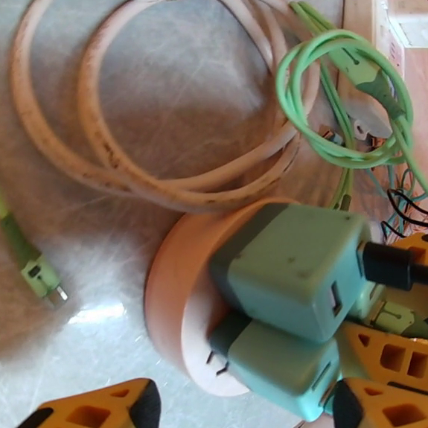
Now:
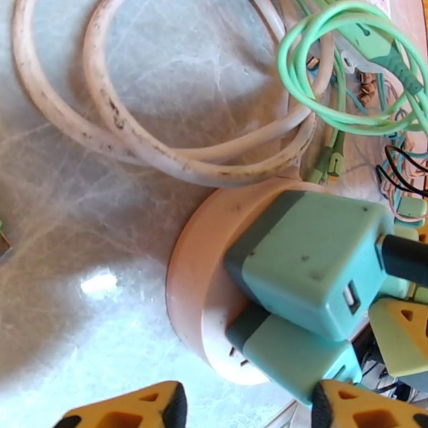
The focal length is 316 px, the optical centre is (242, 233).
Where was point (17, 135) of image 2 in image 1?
[73, 206]
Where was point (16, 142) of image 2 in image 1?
[72, 213]
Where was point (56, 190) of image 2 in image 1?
[105, 254]
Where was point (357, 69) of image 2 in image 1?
[369, 134]
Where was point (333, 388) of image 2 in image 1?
on the gripper
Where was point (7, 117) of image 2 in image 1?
[64, 190]
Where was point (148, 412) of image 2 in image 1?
on the gripper
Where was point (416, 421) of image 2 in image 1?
on the gripper
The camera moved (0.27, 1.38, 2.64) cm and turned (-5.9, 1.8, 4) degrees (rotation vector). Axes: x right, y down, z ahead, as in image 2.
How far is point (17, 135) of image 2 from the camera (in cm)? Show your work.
Same point in image 1: (73, 206)
Lens distortion: too large to triangulate
Depth by eye ≈ 7.1 cm
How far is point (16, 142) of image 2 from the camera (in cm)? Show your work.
Same point in image 1: (72, 213)
Lens distortion: too large to triangulate
Depth by eye ≈ 7.1 cm
